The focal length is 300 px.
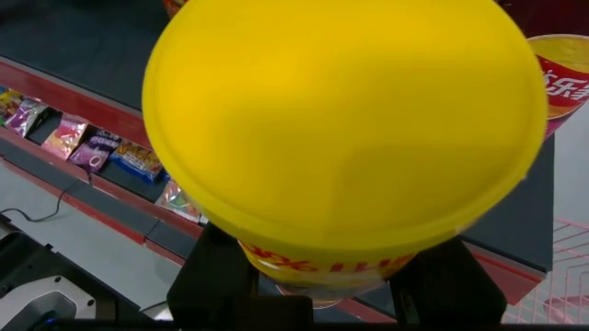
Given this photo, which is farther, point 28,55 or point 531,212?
point 28,55

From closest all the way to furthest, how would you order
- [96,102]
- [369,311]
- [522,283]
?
1. [522,283]
2. [96,102]
3. [369,311]

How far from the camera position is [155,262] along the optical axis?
3.861 ft

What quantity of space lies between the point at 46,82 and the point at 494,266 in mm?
567

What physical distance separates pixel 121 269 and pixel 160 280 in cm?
17.6

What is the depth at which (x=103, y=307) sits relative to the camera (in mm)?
371

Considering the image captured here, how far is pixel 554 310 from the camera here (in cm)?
73.0

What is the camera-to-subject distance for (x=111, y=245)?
1.226 meters

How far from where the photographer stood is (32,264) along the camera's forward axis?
409 mm

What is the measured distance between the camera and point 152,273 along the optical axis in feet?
3.806

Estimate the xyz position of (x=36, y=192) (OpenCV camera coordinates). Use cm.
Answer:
(-117.2, 12.4, 139.4)

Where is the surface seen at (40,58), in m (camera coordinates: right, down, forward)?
(-0.366, -0.156, 0.442)

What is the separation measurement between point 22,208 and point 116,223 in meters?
0.553

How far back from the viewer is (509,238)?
0.259 metres

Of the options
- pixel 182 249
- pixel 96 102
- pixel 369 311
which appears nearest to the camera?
pixel 96 102

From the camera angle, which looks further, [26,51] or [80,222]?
[80,222]

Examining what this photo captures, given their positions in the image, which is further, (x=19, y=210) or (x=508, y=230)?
(x=19, y=210)

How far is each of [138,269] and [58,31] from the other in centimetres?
95.3

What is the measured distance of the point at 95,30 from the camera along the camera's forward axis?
1.571ft

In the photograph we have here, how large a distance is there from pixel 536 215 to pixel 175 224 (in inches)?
28.35

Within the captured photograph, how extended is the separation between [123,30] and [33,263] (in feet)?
1.181

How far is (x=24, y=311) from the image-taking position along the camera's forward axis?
36.1 cm

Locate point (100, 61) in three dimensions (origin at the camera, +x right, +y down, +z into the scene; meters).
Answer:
(-0.272, -0.149, 0.431)
